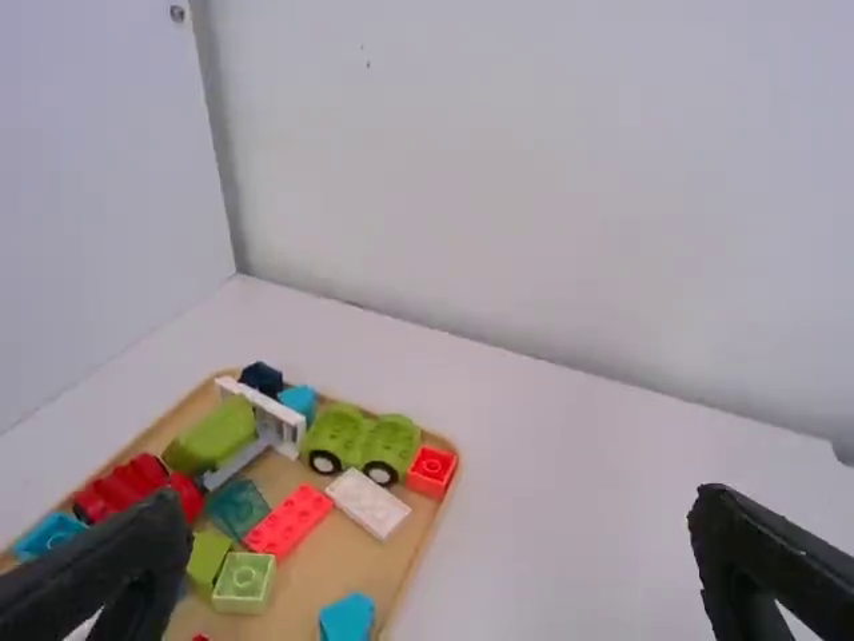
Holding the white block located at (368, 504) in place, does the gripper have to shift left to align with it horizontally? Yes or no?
yes
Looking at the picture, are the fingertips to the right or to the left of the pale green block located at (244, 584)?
right
